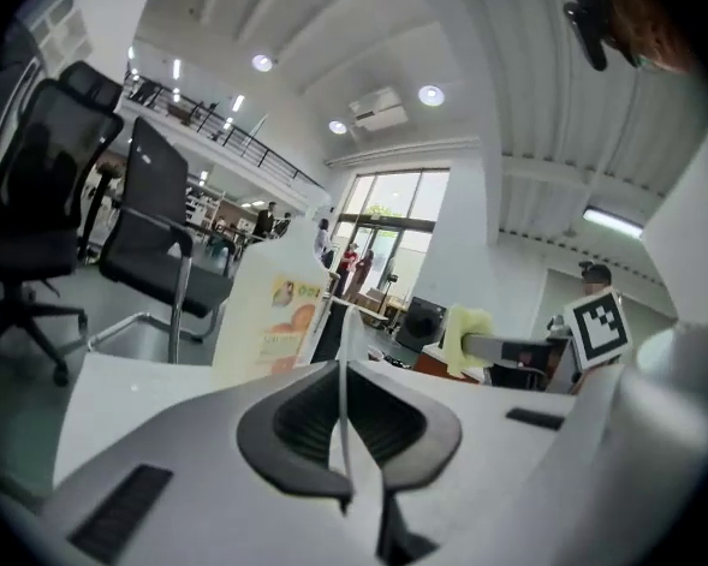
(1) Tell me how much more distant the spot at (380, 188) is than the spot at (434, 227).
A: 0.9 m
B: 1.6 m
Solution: B
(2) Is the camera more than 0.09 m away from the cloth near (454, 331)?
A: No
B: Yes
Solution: B
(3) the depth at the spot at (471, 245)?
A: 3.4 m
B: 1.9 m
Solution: A
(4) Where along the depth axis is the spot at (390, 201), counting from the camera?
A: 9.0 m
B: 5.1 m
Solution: B
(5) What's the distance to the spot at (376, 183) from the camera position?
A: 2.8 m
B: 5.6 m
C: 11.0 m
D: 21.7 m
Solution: B
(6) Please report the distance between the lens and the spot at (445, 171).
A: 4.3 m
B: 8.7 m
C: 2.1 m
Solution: A
